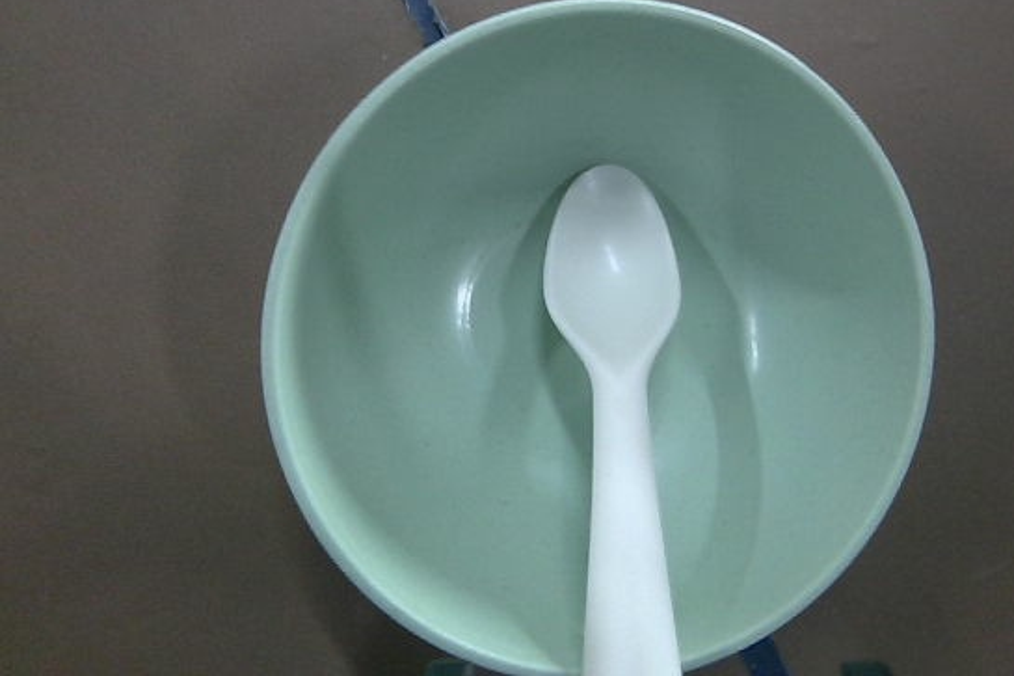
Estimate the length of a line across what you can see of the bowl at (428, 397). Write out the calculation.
Actual size ≈ 13.7 cm
Edge pixels: (263, 336), (931, 336)
Apparent size = 931 - 263 = 668 px
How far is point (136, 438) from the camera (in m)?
0.202
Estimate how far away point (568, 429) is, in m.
0.216
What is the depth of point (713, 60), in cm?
18.6
